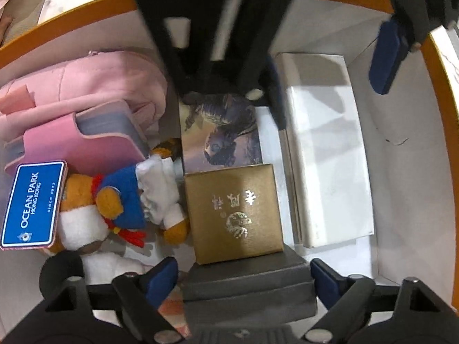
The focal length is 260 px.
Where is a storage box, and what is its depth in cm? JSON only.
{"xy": [266, 290], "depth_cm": 12.0}
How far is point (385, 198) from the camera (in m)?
0.234
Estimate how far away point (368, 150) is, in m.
0.233
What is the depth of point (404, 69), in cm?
17.0
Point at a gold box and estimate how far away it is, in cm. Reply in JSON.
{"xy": [233, 204], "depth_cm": 17.1}
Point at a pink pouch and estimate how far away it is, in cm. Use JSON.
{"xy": [59, 89], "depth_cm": 12.6}
